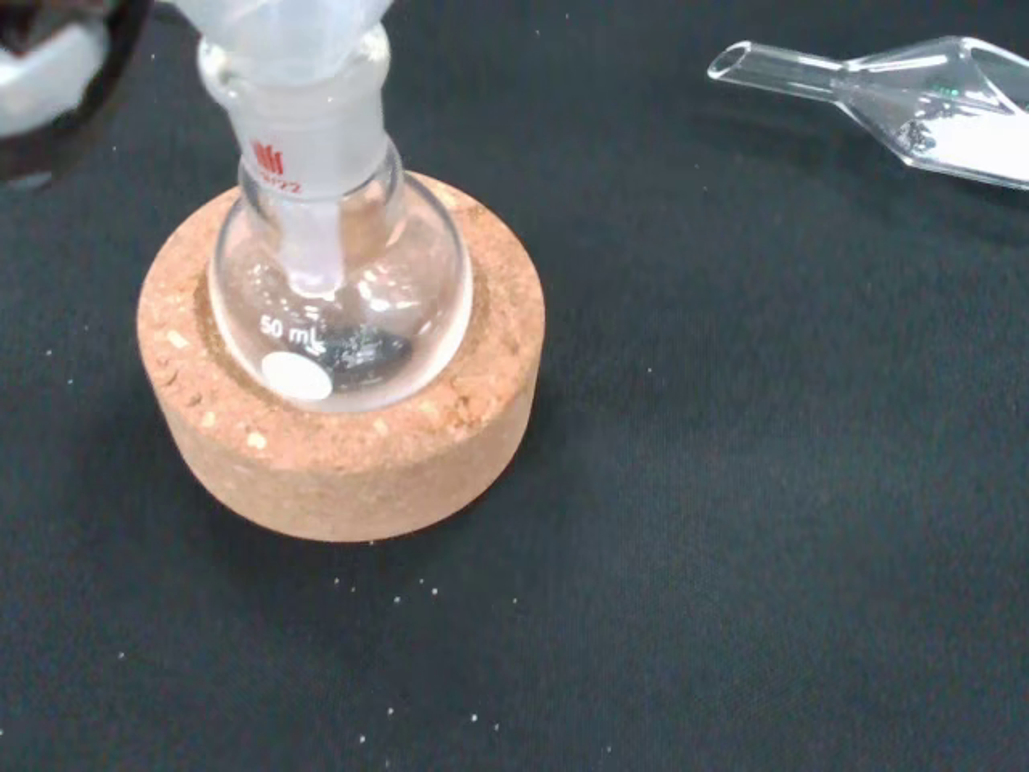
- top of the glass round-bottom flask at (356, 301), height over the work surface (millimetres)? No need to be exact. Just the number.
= 62
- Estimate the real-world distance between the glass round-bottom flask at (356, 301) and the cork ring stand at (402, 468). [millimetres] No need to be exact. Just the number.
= 31
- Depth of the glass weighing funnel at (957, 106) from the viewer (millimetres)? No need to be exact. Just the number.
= 273
